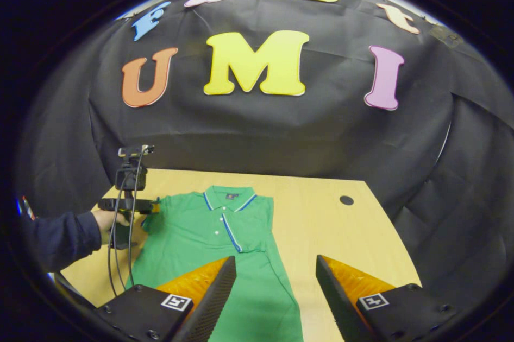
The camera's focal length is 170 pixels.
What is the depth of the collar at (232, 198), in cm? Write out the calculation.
Actual size ≈ 16.4 cm
Edge pixels: (203, 197), (252, 199)
Size in pixels = √((252 - 203)² + (199 - 197)²) = 49 px
Depth = focal length × actual size / size in pixels = 170 × 16.4 / 49 = 56.9 cm
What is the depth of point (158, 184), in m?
0.606
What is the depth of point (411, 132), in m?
0.543
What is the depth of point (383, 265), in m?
0.345
